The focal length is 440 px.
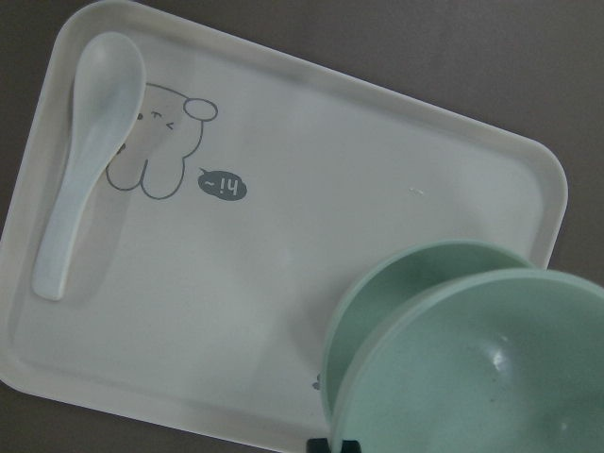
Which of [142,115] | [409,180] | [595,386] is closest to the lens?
[595,386]

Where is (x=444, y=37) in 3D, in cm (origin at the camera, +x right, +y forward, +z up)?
(8.6, 26.5, 11.6)

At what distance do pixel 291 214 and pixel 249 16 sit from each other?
0.116 meters

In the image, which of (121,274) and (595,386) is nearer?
(595,386)

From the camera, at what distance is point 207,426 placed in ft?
0.855

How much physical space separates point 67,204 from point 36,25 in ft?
0.330

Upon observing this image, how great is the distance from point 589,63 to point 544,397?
0.691 ft

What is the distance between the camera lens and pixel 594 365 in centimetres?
18.5

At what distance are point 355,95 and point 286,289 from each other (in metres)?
0.122

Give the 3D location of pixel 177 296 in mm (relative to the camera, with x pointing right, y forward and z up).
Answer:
(-73, 256, -40)

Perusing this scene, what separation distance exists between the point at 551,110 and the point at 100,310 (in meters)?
0.299

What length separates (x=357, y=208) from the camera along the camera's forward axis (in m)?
0.265

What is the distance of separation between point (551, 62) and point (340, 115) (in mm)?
139

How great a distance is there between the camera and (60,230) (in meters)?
0.231

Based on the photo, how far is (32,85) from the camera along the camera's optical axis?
0.240m

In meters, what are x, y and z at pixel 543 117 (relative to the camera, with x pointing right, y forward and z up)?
(0.151, 0.276, 0.070)

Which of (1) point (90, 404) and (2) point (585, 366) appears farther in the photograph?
(1) point (90, 404)

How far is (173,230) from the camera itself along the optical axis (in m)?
0.253

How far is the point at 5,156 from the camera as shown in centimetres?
24.1

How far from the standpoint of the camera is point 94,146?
0.234 meters

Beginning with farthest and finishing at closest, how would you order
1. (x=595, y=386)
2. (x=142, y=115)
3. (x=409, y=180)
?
(x=409, y=180), (x=142, y=115), (x=595, y=386)

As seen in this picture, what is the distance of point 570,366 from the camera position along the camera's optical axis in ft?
0.624
